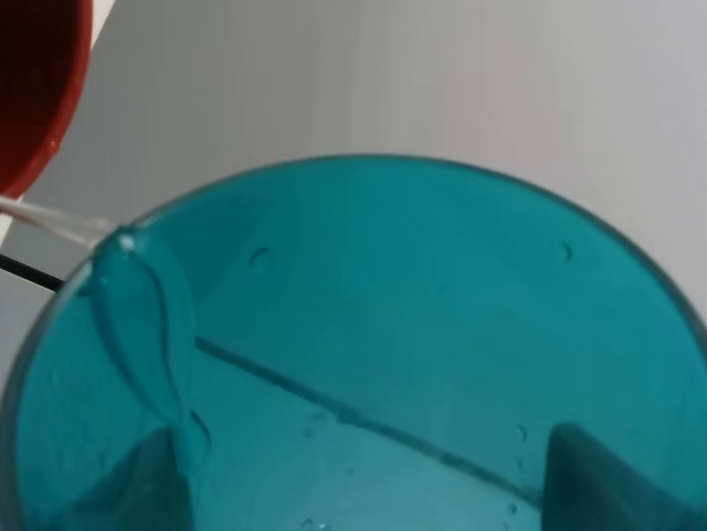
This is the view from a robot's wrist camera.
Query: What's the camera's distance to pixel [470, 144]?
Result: 34.8 cm.
